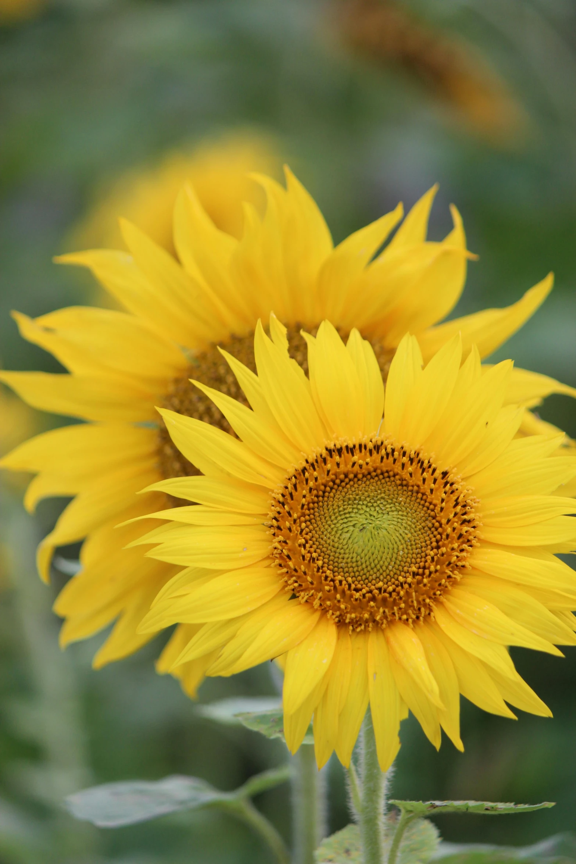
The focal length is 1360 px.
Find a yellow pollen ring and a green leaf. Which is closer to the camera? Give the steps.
Yellow pollen ring: pixel (372, 533), depth ≈ 44.7 cm
Green leaf: pixel (163, 798), depth ≈ 50.6 cm
Compare the depths: 44.7 < 50.6
Answer: yellow pollen ring
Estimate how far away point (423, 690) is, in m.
0.41
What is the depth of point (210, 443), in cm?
45.1
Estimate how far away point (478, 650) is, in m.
0.42
